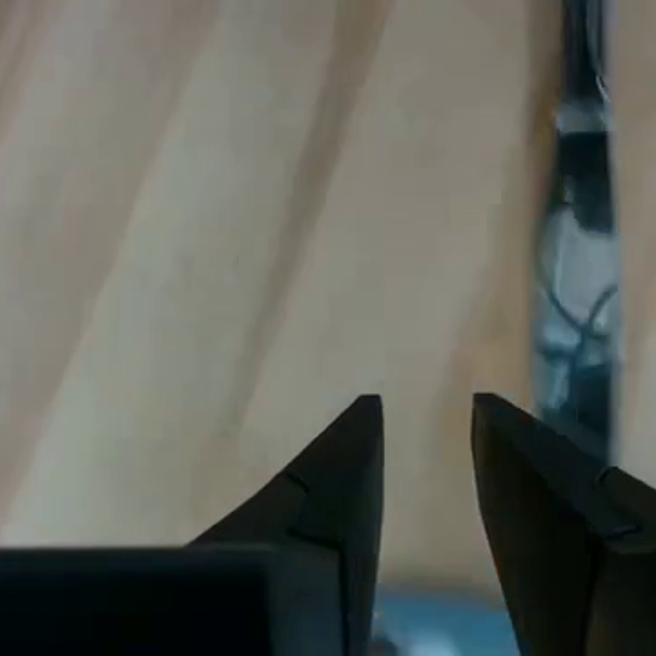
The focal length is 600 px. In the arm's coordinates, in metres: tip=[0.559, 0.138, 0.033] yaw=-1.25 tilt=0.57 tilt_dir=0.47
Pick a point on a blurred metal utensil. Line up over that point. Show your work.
Blurred metal utensil: pixel (582, 237)
Spot straight below the gripper: (440, 430)
Gap right in the picture ~ 0.036 m
Gap up in the picture ~ 0.048 m
Picture right, in the arm's axes = (cos(yaw), sin(yaw)) = (cos(-1.25), sin(-1.25)) = (0.315, -0.949)
Picture up, in the arm's axes = (-sin(yaw), cos(yaw)) = (0.949, 0.315)
Move = gap right * picture right + gap up * picture up = 0.036 * (0.315, -0.949) + 0.048 * (0.949, 0.315) = (0.057, -0.019) m
New position = tip + move = (0.559, 0.138) + (0.057, -0.019) = (0.616, 0.119) m
Distance to move = sqrt(0.057**2 + (-0.019)**2) = 0.060 m
Lined up to begin with (within 0.02 m)? 0.060 >= 0.02, so no
